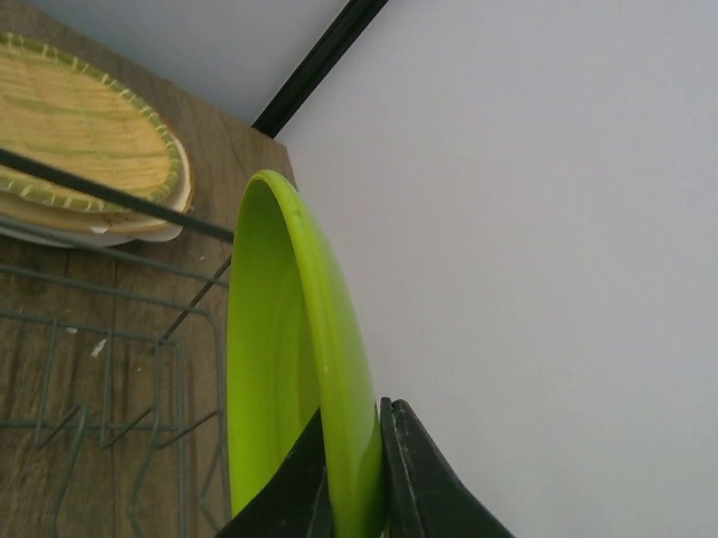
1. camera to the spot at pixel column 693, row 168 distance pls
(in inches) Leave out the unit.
11.2
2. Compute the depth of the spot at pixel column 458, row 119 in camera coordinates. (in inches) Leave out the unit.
17.2
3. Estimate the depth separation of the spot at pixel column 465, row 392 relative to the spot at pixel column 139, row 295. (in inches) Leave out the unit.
2.0
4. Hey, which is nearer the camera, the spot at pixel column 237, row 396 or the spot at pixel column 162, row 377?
spot at pixel column 237, row 396
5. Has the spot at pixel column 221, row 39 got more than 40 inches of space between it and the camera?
No
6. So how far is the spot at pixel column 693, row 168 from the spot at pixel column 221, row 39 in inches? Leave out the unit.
21.9
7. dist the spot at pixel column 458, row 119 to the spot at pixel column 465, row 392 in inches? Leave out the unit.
10.4
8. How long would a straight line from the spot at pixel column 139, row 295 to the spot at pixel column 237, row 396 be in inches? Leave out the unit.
6.7
